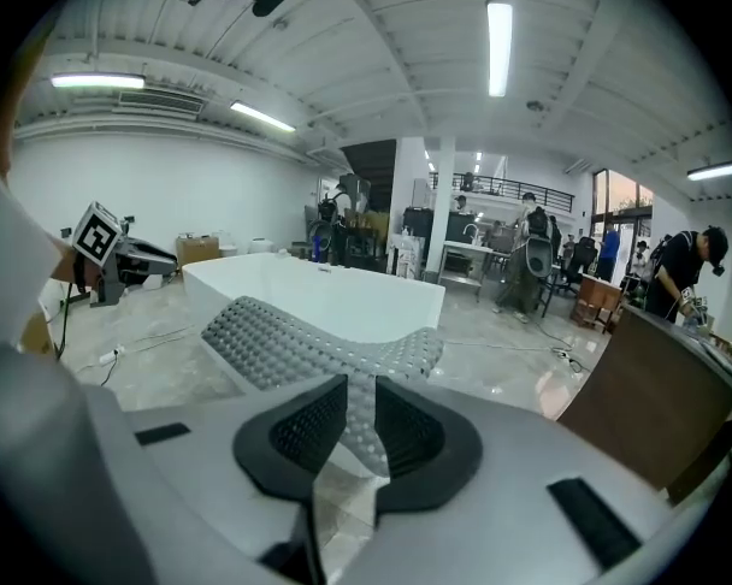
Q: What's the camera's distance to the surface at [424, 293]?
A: 87cm
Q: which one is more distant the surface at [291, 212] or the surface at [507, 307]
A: The surface at [291, 212]
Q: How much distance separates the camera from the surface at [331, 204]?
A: 251cm
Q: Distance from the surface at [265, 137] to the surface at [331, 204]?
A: 252cm
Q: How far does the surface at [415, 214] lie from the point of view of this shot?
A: 300cm
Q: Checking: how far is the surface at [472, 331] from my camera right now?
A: 163cm
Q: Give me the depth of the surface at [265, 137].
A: 278cm
